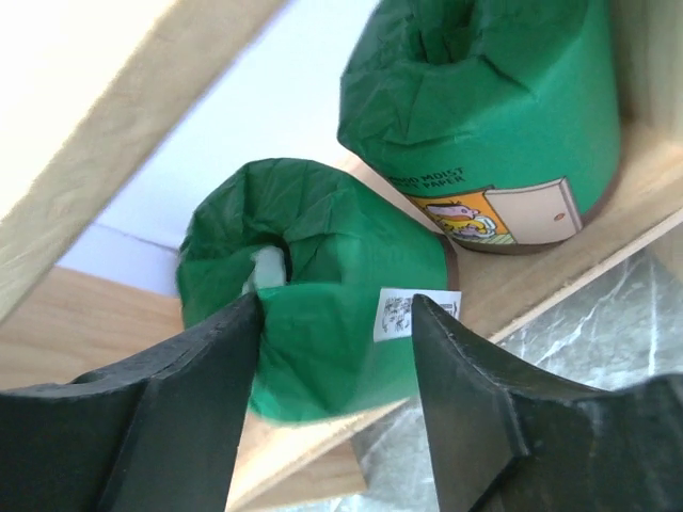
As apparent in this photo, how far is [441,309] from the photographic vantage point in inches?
4.97

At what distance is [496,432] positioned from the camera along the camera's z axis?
6.3 centimetres

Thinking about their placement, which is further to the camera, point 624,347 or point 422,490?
point 422,490

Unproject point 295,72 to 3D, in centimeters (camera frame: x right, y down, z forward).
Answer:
(-7.0, -23.3, 53.5)

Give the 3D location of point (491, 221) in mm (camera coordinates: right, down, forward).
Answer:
(66, -15, 196)

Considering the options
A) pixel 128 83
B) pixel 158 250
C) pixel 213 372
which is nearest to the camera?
pixel 128 83

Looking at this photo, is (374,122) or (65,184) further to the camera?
(374,122)

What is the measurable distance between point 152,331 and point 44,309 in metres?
0.086

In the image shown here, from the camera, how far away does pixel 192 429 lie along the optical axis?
0.089 m

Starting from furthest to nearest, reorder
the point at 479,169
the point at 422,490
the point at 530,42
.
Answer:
the point at 422,490 → the point at 479,169 → the point at 530,42

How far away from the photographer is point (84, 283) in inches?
13.37

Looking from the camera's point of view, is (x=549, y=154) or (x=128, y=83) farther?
(x=549, y=154)

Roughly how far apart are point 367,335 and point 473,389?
3.00 inches

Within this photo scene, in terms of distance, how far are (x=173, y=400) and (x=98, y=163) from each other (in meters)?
0.047

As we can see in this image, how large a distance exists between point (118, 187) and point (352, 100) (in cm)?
11.8

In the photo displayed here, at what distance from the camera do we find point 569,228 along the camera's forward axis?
0.207 metres

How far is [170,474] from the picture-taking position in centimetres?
7.9

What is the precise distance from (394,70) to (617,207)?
0.138 m

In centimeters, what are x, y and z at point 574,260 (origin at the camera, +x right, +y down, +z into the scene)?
(11.7, 0.4, 21.6)

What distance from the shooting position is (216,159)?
66.6 centimetres

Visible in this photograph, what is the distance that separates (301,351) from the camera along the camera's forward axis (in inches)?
5.45

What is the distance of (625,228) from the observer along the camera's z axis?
0.208m

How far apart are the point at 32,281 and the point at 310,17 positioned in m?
0.468
